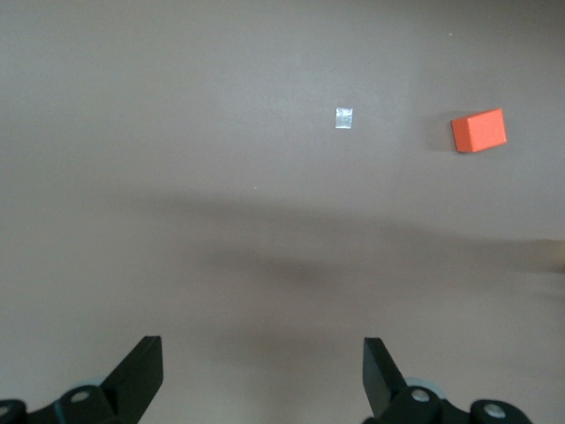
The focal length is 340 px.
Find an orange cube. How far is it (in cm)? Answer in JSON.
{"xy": [479, 132], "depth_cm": 47.7}
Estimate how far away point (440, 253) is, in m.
0.562
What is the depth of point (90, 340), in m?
0.596
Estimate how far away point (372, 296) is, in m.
0.578
